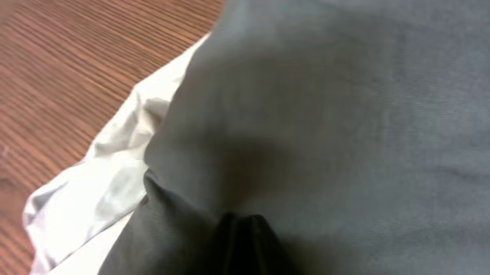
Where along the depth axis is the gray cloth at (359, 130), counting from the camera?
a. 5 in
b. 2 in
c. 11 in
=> a.
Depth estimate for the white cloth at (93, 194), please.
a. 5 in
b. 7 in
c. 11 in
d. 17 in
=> a.
